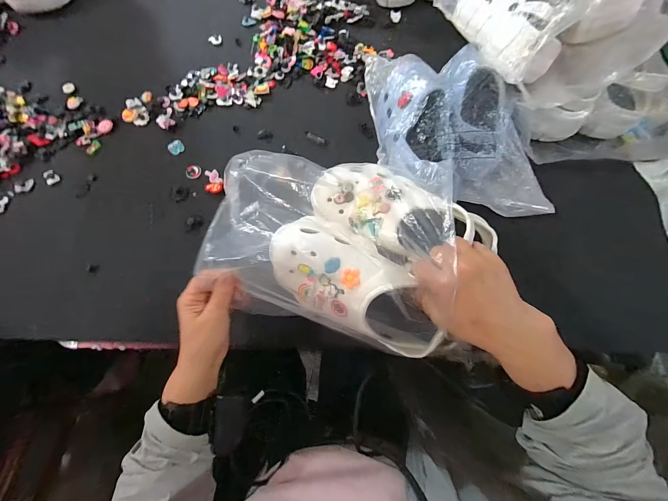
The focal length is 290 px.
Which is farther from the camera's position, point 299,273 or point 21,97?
point 21,97

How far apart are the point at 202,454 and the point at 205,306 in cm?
16.3

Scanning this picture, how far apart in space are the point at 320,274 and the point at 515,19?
50.1 centimetres

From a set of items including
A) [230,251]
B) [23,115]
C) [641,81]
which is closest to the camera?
[230,251]

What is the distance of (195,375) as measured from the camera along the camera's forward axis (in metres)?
0.328

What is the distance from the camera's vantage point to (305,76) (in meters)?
0.607

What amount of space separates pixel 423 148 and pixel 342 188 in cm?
14.2

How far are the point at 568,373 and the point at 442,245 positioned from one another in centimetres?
15.3

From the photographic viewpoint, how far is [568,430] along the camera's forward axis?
250 mm

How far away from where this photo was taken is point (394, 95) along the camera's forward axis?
49.4cm

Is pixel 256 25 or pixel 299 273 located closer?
pixel 299 273

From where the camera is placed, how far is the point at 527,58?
0.429 m

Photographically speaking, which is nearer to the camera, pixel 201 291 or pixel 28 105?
pixel 201 291

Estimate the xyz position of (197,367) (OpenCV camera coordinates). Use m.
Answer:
(-0.153, 0.131, 0.329)

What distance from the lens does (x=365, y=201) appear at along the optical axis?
0.398 m

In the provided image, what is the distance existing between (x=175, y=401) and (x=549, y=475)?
1.291 ft

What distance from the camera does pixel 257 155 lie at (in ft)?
1.422

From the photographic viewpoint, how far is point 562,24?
15.72 inches

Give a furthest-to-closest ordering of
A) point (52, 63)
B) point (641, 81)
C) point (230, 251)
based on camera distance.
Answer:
1. point (52, 63)
2. point (641, 81)
3. point (230, 251)

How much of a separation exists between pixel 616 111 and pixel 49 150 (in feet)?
3.329

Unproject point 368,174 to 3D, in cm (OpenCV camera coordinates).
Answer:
(4.9, -10.8, 41.6)

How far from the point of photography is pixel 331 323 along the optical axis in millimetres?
359

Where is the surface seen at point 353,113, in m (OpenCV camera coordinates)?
(0.038, -0.267, 0.571)
